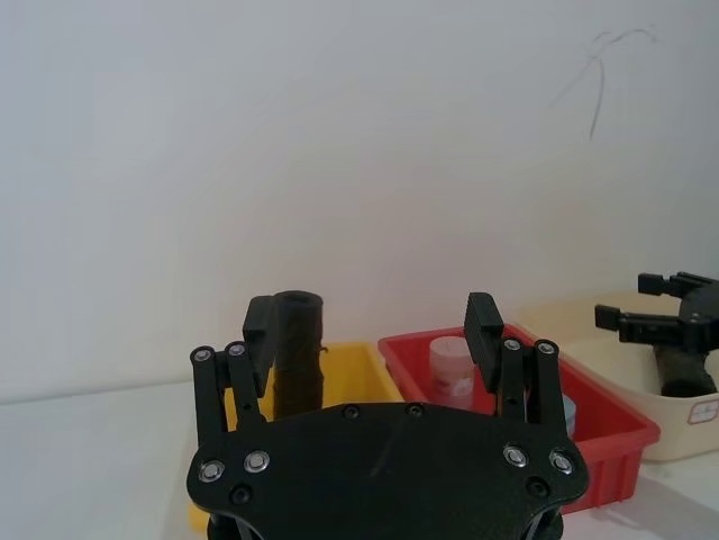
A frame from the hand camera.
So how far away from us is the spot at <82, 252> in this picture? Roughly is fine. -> ~21 in.
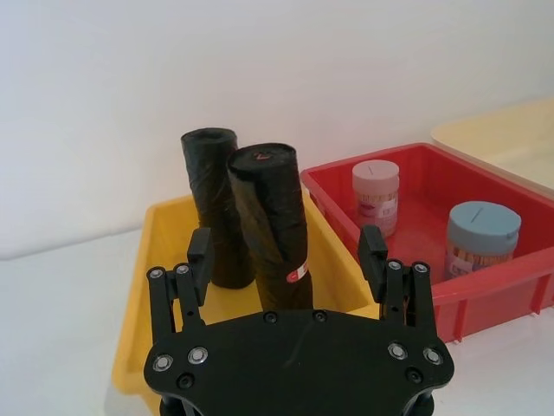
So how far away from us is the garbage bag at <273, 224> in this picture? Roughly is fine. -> ~9 in.
